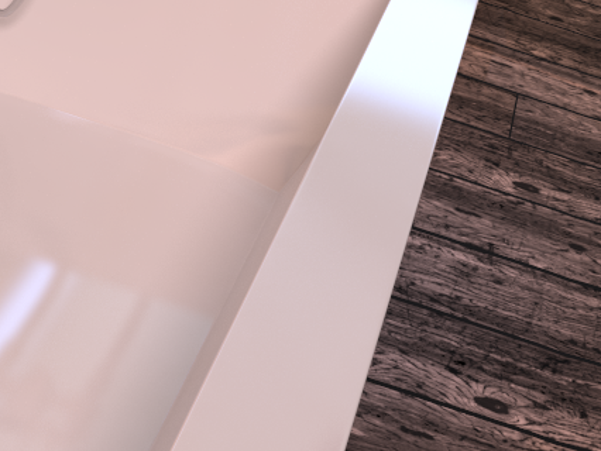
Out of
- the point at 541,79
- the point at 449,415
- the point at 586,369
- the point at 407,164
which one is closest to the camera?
the point at 407,164

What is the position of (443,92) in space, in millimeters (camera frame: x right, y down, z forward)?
(133, -124, 1151)

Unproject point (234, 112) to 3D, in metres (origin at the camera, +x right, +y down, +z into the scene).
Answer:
(-0.08, -0.15, 1.62)

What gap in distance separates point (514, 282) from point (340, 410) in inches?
53.9

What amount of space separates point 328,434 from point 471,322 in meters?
1.26

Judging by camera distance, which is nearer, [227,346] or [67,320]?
[227,346]

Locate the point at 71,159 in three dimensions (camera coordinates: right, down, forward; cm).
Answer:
(-29, -8, 157)

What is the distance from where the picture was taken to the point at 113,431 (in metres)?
1.24

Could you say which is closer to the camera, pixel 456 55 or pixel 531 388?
pixel 456 55

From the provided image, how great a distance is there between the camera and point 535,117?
8.54ft

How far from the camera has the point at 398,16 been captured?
4.12 ft

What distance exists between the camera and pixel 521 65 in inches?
110

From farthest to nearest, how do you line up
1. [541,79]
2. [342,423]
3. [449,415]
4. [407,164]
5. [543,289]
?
[541,79], [543,289], [449,415], [407,164], [342,423]

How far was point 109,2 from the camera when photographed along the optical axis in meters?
1.60

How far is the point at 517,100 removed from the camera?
264 cm

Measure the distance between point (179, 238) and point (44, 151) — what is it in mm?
218

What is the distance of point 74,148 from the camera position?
62.6 inches

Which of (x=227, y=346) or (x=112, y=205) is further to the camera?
(x=112, y=205)

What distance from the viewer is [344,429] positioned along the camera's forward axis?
0.78 metres

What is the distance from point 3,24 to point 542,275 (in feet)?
3.34

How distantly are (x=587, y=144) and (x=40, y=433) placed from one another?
1630 millimetres

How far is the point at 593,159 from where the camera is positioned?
2.52 metres

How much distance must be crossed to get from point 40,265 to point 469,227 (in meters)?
1.00
